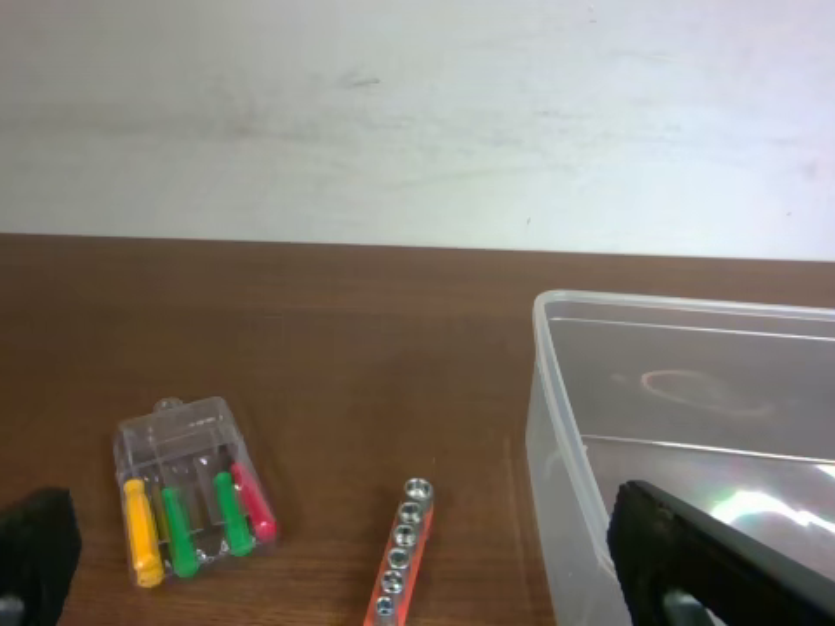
If this image were displayed mirrored, would the screwdriver case near x=197, y=512 show up on the right or left half? Return JSON. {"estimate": "right"}
Pulling the container near x=726, y=400 to centre it in the picture: is the leading edge its right or left side? Return JSON. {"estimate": "left"}
